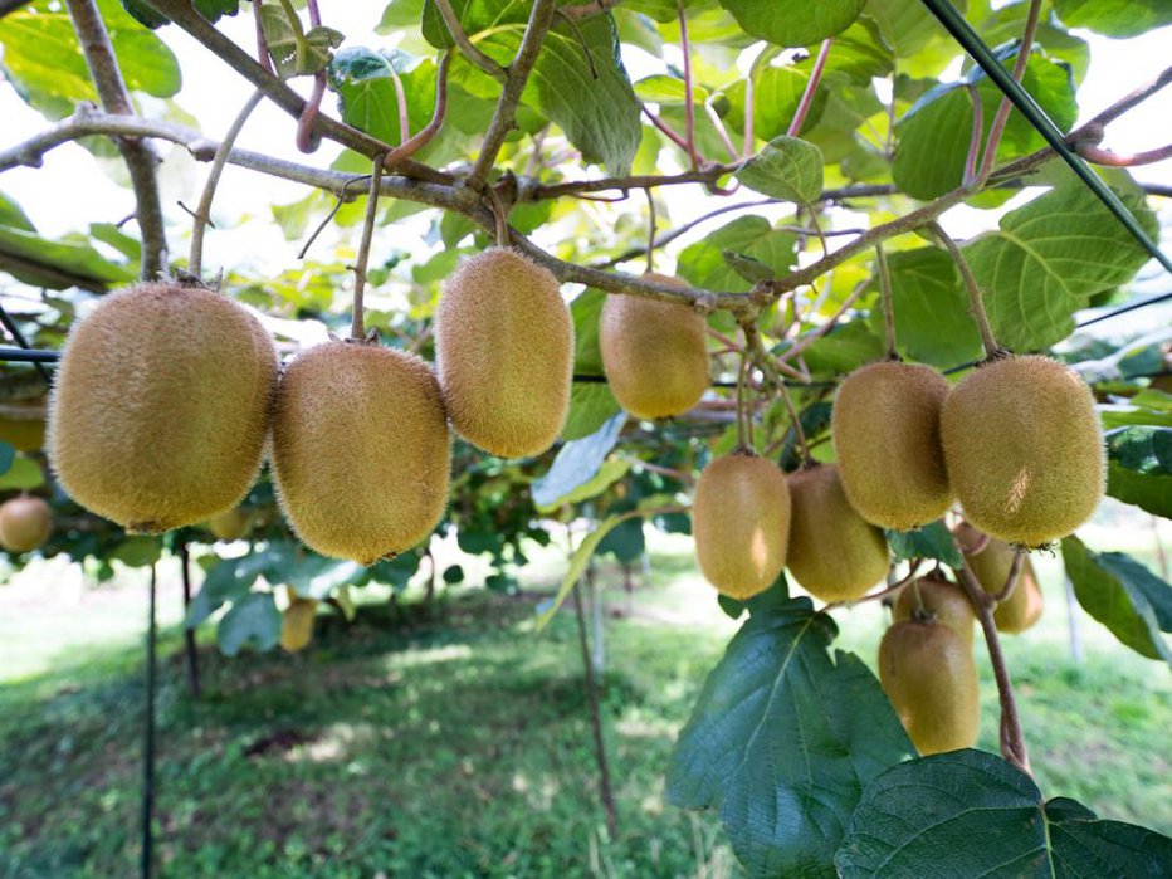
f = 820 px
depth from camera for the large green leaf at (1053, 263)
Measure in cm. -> 35.8 centimeters
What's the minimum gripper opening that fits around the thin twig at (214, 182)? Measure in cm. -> 0.3 centimeters
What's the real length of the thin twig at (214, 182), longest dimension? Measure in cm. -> 5.2 centimeters
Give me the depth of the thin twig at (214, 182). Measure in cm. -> 22.3 centimeters
